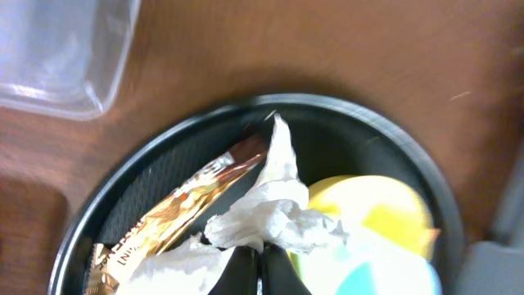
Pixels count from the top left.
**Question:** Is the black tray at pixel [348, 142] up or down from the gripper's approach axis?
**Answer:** Down.

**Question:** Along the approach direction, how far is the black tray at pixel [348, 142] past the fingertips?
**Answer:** 15.4 centimeters.

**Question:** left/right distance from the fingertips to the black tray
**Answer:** Right 8.0 centimeters.

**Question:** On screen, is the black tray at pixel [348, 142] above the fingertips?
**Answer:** Yes.

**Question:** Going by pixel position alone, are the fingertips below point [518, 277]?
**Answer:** No.

